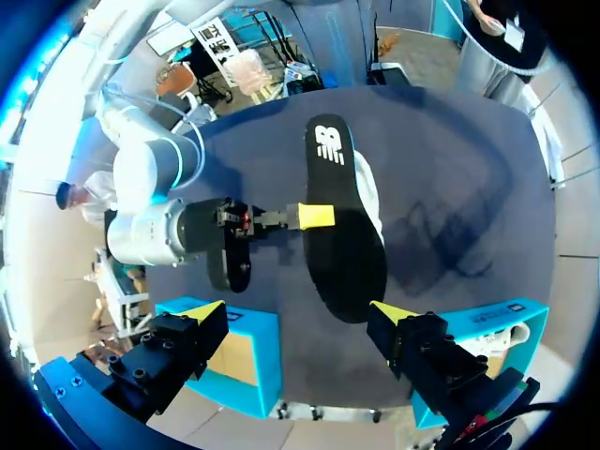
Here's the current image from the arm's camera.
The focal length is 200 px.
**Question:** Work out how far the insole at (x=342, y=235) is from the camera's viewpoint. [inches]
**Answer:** The camera is 8 inches from the insole at (x=342, y=235).

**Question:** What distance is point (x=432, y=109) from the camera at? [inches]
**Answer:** Maybe 15 inches.

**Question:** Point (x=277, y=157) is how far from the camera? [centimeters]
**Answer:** That's 52 centimeters.

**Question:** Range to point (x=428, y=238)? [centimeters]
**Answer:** I'd estimate 39 centimeters.

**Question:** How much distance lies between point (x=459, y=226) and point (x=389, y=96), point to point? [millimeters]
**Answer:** It's about 404 millimeters.

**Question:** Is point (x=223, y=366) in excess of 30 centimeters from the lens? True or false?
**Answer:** true

